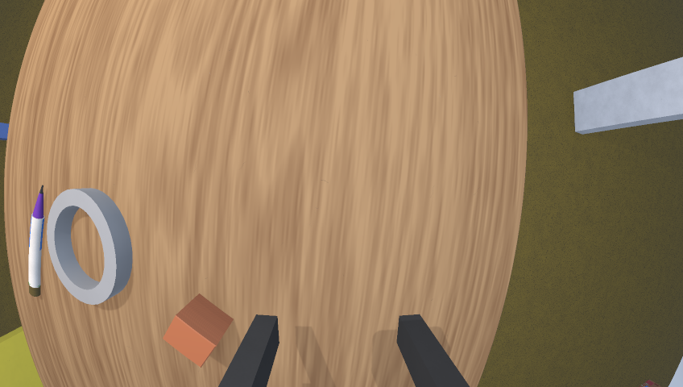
What left-right shift would put the TCP in line with the roll of tape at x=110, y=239 (inches)? -> 7.1 inches left
Please find the distance between the block and the gripper's fingertips. I need it in inches. -> 4.0 inches
Which way to the marker from the tool tip, left or right? -> left
quick check: the spot at x=127, y=322 left or right of the tool tip -> left
